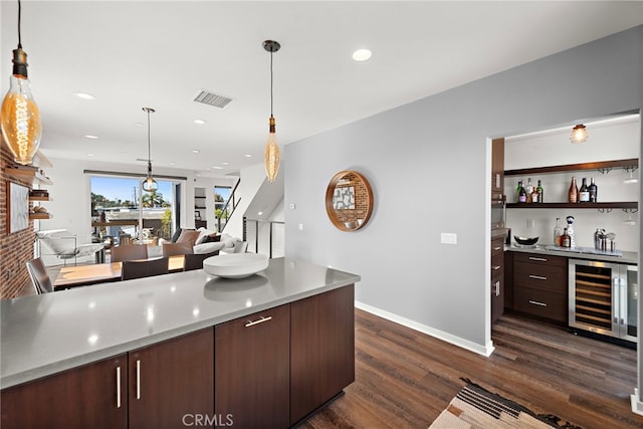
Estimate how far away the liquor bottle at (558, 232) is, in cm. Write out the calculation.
Edge pixels: (559, 218), (555, 246)
Actual size ≈ 36.7 cm
Size in pixels = √((559 - 555)² + (246 - 218)²) = 28 px
Focal length ≈ 270 px
Depth = focal length · actual size / size in pixels = 270 · 36.7 / 28 = 353.9 cm
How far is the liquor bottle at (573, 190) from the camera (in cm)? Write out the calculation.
Edge pixels: (573, 176), (572, 203)
Actual size ≈ 32.6 cm
Size in pixels = √((573 - 572)² + (203 - 176)²) = 27 px
Depth = focal length · actual size / size in pixels = 270 · 32.6 / 27 = 326.0 cm
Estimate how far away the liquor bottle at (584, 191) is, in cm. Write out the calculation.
Edge pixels: (583, 177), (583, 202)
Actual size ≈ 30.0 cm
Size in pixels = 202 - 177 = 25 px
Depth = focal length · actual size / size in pixels = 270 · 30.0 / 25 = 324.0 cm
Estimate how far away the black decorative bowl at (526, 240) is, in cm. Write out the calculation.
Edge pixels: (514, 239), (538, 240)
Actual size ≈ 32.2 cm
Size in pixels = √((538 - 514)² + (240 - 239)²) = 24 px
Depth = focal length · actual size / size in pixels = 270 · 32.2 / 24 = 362.2 cm
